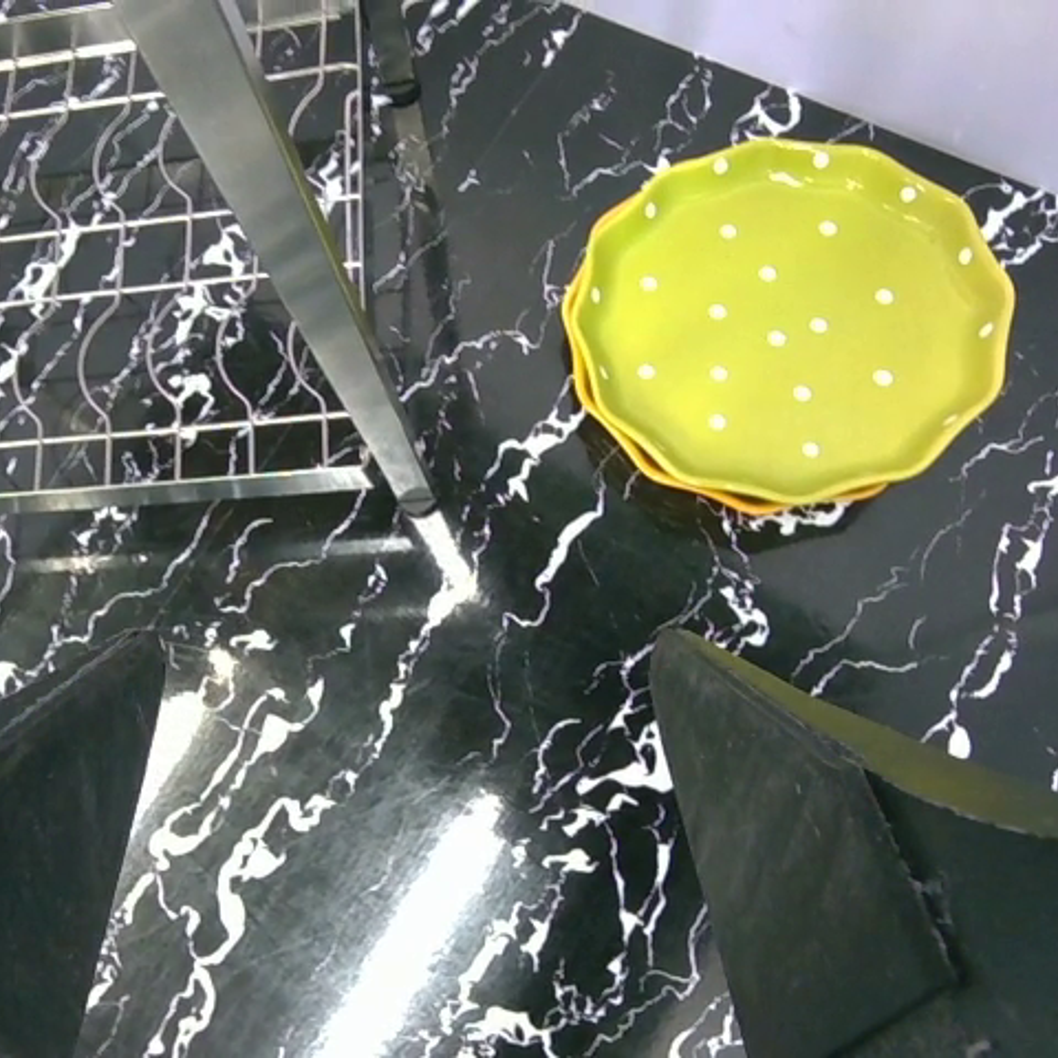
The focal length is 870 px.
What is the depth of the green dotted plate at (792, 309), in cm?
38.5
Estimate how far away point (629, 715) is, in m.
0.41
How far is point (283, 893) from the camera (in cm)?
41.7
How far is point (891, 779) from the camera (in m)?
0.08
